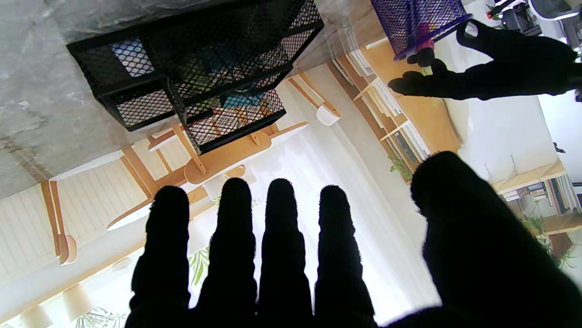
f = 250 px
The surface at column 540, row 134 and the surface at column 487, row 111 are twenty-six centimetres apart.
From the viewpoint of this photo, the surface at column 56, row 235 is forty-one centimetres away.
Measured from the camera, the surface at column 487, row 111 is seventy-two centimetres away.
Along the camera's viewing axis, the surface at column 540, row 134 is eighty centimetres out.
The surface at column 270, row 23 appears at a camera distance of twenty-three centimetres.
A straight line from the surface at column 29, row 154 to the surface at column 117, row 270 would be twenty-three centimetres long.
